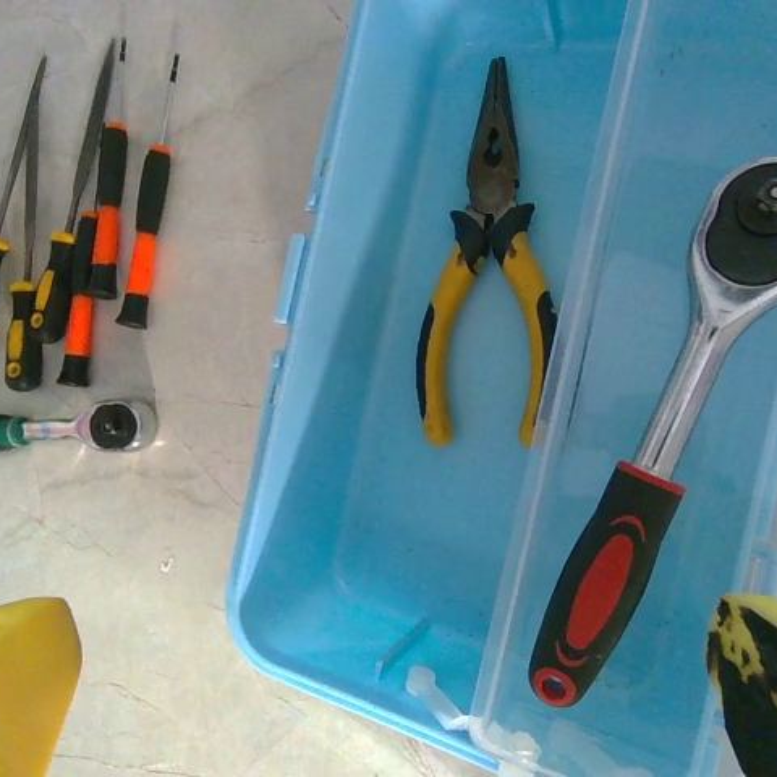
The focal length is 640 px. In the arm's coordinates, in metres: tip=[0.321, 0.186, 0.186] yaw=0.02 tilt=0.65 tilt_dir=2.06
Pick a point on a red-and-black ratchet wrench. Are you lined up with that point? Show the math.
Red-and-black ratchet wrench: at (664, 437)
Spot straight below the gripper: (531, 524)
Gap right in the picture ≈ 0.045 m
Gap up in the picture ≈ 0.030 m
Picture right, in the arm's axes = (cos(yaw), sin(yaw)) = (cos(0.02), sin(0.02)) = (1.000, 0.020)
Picture up, in the arm's axes = (-sin(yaw), cos(yaw)) = (-0.020, 1.000)
Move = gap right × picture right + gap up × picture up = 0.045 × (1.000, 0.020) + 0.030 × (-0.020, 1.000) = (0.044, 0.031) m
Goal = tip + move = (0.321, 0.186) + (0.044, 0.031) = (0.365, 0.217) m
Length of the move = √(0.044² + 0.031²) = 0.054 m
Lined up (within 0.02 m)? 0.054 ≥ 0.02, so no
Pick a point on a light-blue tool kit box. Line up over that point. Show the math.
Light-blue tool kit box: at (356, 534)
Spot straight below the gripper: (531, 524)
Gap right in the picture ≈ -0.075 m
Gap up in the picture ≈ -0.005 m
Picture right, in the arm's axes = (cos(yaw), sin(yaw)) = (cos(0.02), sin(0.02)) = (1.000, 0.020)
Picture up, in the arm's axes = (-sin(yaw), cos(yaw)) = (-0.020, 1.000)
Move = gap right × picture right + gap up × picture up = -0.075 × (1.000, 0.020) + (-0.005) × (-0.020, 1.000) = (-0.075, -0.007) m
Goal = tip + move = (0.321, 0.186) + (-0.075, -0.007) = (0.246, 0.179) m
Length of the move = √((-0.075)² + (-0.007)²) = 0.075 m
Lined up before moving (within 0.02 m)? 0.075 ≥ 0.02, so no
